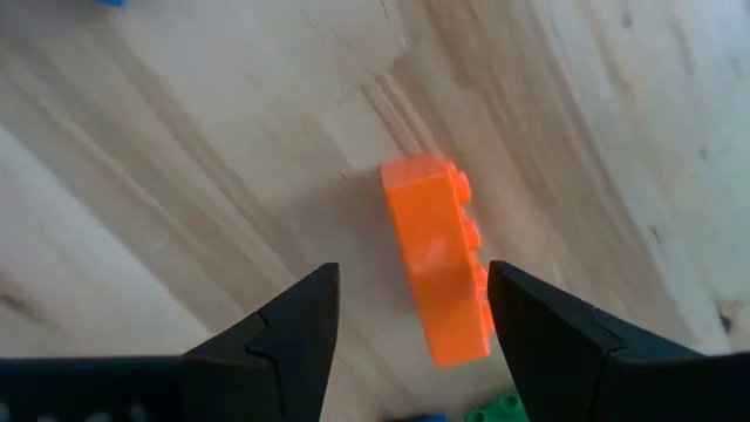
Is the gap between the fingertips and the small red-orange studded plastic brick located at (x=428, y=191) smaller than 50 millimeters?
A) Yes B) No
A
